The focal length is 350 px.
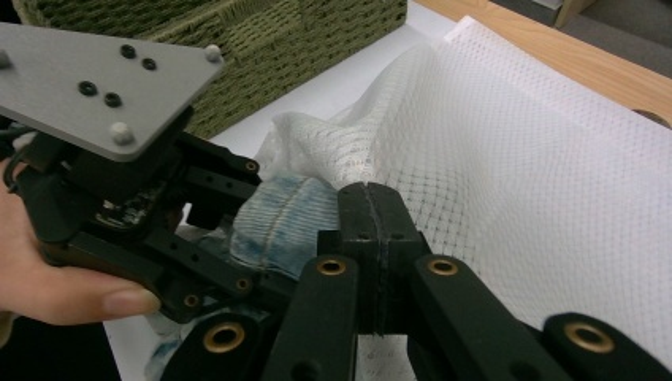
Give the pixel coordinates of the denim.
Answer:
(273, 218)

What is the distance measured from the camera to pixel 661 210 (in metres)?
0.274

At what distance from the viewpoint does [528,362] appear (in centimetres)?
4.6

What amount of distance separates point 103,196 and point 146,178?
0.022m

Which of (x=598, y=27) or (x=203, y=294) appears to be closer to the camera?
(x=203, y=294)

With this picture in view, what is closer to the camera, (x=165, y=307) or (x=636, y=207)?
(x=165, y=307)

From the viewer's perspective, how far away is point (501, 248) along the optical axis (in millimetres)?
275

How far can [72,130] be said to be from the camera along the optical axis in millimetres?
99

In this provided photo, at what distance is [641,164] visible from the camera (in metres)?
0.298

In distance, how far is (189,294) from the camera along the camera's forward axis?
0.483ft

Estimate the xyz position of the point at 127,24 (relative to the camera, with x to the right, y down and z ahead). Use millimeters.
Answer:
(-289, -230, 475)

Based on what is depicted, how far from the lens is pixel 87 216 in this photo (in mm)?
133

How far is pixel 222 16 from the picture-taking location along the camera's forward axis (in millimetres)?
305

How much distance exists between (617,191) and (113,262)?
1.179 feet

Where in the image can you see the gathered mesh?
(514, 159)

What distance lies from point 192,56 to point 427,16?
41.1cm

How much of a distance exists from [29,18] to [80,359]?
0.338m

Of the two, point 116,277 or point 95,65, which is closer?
point 95,65

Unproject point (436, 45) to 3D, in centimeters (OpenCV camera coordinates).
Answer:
(12.3, -17.5, 41.6)
